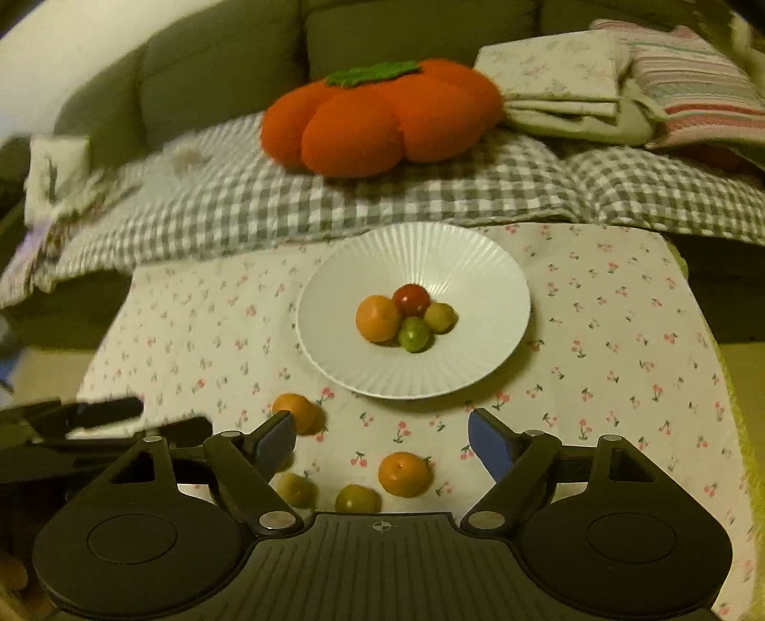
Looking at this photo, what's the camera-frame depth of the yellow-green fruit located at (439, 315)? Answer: 31.8 cm
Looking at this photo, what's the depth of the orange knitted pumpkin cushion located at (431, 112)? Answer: 36.3 cm
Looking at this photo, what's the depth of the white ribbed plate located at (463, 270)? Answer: 35.3 cm
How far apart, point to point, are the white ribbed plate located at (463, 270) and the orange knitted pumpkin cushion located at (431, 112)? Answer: 19.8 cm
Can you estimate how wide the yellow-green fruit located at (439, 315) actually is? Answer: 2.7 cm
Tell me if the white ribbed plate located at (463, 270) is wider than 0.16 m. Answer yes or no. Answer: yes
